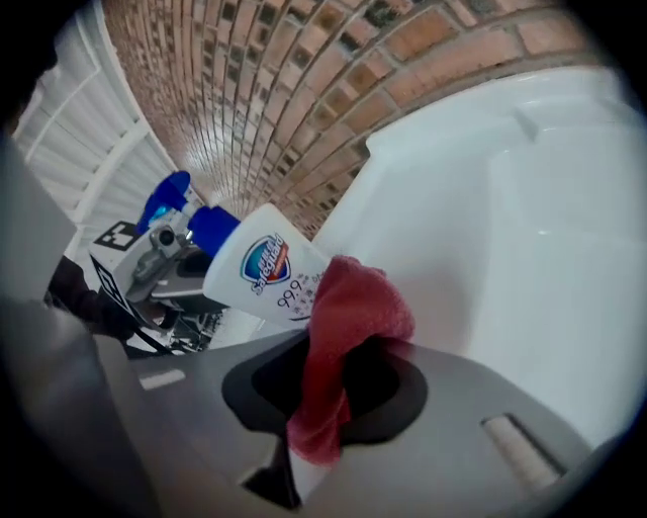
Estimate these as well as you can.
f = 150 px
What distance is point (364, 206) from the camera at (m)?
0.219 metres.
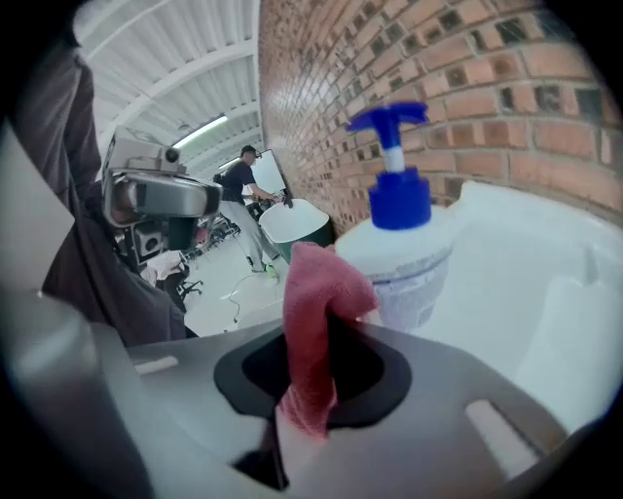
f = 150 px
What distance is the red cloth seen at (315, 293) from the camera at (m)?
0.088 metres.
